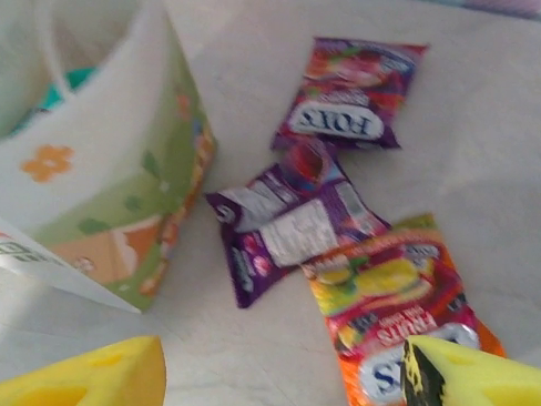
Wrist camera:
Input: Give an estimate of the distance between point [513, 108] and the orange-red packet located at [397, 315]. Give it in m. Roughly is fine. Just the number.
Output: 0.27
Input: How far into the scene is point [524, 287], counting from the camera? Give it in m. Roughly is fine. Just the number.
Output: 0.38
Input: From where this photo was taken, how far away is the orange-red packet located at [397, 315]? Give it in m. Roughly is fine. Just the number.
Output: 0.35
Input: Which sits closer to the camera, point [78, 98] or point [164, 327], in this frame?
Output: point [78, 98]
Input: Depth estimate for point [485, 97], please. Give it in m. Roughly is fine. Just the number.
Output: 0.47
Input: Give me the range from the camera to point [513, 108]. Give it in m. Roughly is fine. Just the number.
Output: 0.46
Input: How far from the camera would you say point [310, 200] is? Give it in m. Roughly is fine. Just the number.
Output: 0.40
